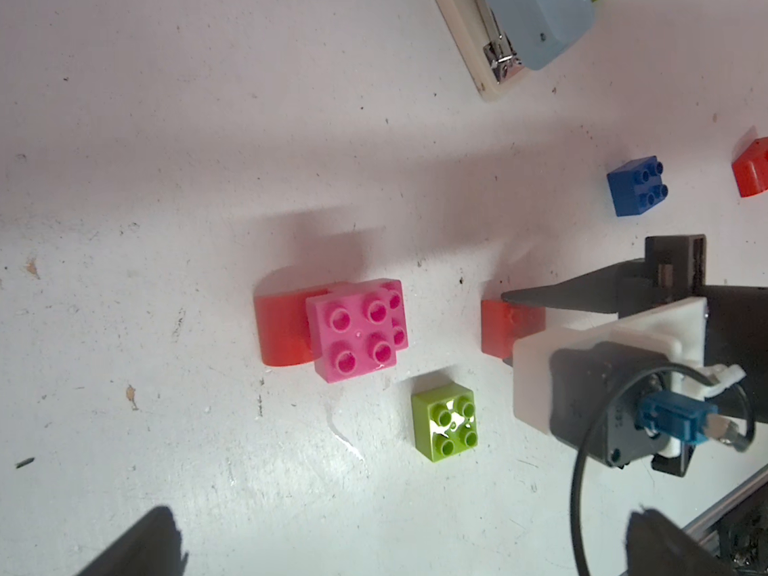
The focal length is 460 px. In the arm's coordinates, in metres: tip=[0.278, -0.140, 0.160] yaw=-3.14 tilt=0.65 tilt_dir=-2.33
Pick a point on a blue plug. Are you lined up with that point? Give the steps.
Blue plug: pixel (671, 424)
Going straight down, the gripper lands at: (258, 383)
Error right in the image ≈ 0.107 m
Error up in the image ≈ 0.004 m
Image right, in the arm's axes = (cos(yaw), sin(yaw)) = (cos(-3.14), sin(-3.14)) = (-1.000, -0.002)
Image up, in the arm's axes = (-sin(yaw), cos(yaw)) = (0.002, -1.000)
Move = error right × image right + error up × image up = 0.107 × (-1.000, -0.002) + 0.004 × (0.002, -1.000) = (-0.107, -0.004) m
New position = tip + move = (0.278, -0.140) + (-0.107, -0.004) = (0.171, -0.144) m
Distance to move = √((-0.107)² + (-0.004)²) = 0.107 m
Lined up (within 0.02 m)? 0.107 ≥ 0.02, so no
